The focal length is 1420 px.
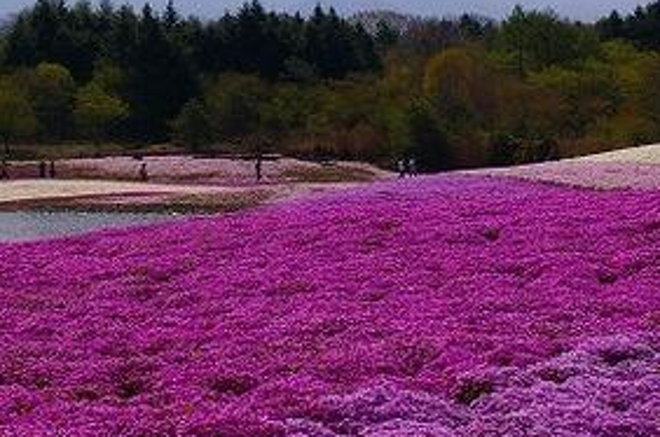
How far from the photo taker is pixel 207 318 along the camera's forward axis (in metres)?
20.6

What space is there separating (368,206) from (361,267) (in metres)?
9.97

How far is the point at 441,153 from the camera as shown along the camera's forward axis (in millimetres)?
79466

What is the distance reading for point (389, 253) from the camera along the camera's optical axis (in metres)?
26.3

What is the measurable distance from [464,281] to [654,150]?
34.5 metres

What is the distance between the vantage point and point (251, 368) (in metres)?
17.3

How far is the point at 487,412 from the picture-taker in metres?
15.2

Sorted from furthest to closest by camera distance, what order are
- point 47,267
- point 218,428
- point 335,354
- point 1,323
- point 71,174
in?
point 71,174 > point 47,267 > point 1,323 > point 335,354 > point 218,428

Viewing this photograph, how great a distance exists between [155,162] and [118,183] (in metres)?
10.2

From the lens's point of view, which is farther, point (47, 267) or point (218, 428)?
point (47, 267)

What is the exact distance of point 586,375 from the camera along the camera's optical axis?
16.4 m

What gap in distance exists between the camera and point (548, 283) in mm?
22174

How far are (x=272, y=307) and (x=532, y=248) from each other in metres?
6.42

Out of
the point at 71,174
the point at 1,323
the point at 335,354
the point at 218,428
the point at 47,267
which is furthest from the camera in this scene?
the point at 71,174

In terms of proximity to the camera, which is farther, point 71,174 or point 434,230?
point 71,174

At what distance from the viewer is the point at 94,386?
661 inches

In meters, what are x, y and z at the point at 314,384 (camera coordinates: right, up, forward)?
(-0.18, -1.87, 16.23)

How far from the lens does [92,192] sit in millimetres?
61669

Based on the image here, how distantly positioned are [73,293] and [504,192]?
19.5 metres

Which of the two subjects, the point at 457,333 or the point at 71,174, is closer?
the point at 457,333

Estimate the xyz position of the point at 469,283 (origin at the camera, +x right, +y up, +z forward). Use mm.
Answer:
(2182, -1022, 22563)

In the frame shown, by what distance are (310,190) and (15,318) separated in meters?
35.0

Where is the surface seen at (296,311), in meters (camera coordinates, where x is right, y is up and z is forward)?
(-0.50, -1.35, 20.71)
